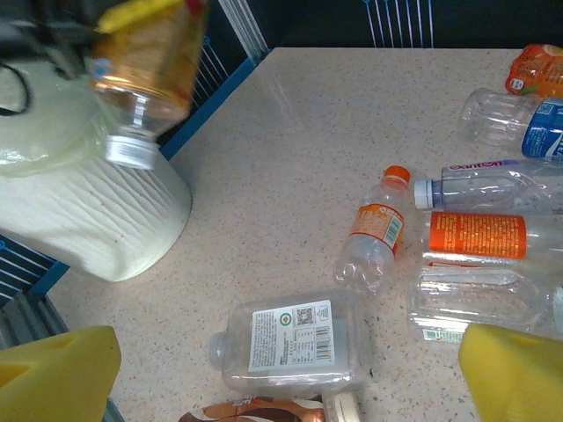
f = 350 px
<question>Which direction of camera yaw, right or left, would take the small orange-capped bottle near (375, 237) farther from the middle of the image?</question>
<answer>left</answer>
<question>If a hand at the photo's centre retreats from the small orange-capped bottle near (375, 237), does it go right or left?</question>
<answer>left</answer>
<question>If a spotlight crossed the photo starting at the left edge, would it light the bin near (89, 202) before or after lighting the centre?</question>
<answer>before</answer>
